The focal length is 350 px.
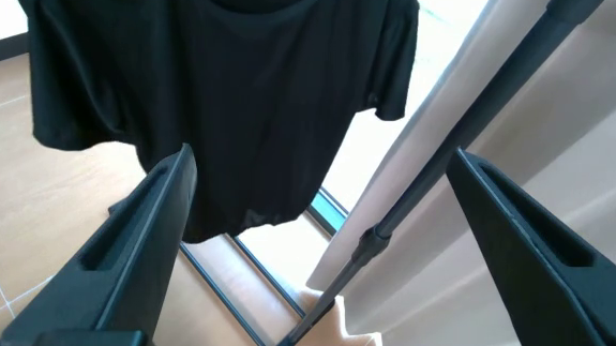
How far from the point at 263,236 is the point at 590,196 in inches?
39.52

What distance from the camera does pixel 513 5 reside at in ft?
1.23

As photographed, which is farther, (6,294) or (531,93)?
(6,294)

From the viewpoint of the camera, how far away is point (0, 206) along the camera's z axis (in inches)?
43.74

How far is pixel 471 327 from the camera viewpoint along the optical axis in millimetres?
779

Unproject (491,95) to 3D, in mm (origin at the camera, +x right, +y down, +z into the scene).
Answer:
(132, -55, 252)

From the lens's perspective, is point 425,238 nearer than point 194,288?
Yes

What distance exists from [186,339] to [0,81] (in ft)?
4.31

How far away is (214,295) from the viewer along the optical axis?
1.11 meters

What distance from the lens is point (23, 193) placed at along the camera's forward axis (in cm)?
115.0

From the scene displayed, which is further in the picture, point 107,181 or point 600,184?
point 107,181

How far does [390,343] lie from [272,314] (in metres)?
0.39

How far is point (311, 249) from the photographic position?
4.276 feet

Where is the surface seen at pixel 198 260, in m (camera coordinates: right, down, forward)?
(-0.372, 0.301, 1.168)

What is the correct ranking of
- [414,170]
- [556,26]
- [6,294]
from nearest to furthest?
[556,26] → [414,170] → [6,294]

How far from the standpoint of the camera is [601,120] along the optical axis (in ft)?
1.27

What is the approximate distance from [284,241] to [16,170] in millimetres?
996

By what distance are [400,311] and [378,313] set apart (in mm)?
74

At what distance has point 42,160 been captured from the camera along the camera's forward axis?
48.65 inches

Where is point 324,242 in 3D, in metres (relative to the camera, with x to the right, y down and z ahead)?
(0.064, 0.270, 1.336)

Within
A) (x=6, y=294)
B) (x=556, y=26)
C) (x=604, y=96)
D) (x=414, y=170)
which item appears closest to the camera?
(x=556, y=26)

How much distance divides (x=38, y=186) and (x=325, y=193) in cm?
105.3

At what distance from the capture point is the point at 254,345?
3.481ft
